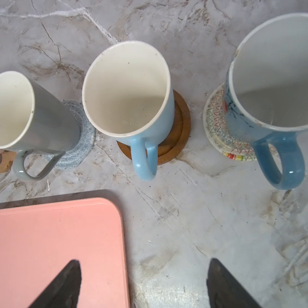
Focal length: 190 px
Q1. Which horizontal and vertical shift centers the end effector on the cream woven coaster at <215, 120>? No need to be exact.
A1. Right by 0.10 metres, up by 0.03 metres.

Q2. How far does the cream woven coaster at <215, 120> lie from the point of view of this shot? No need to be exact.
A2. ~0.24 metres.

